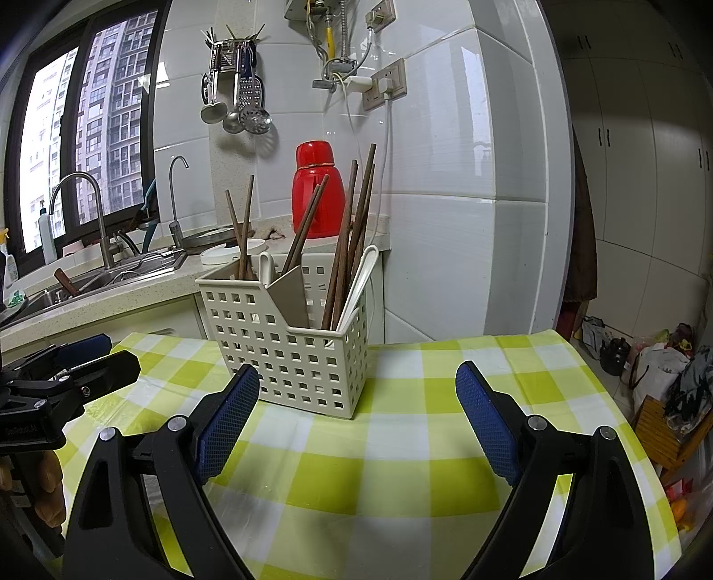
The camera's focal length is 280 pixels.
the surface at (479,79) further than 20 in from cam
no
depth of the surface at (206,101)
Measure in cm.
67.1 cm
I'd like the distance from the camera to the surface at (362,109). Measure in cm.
58.9 cm
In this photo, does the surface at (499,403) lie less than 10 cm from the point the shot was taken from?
yes
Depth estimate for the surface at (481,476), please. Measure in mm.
176 mm
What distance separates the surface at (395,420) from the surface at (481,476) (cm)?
10.5 cm
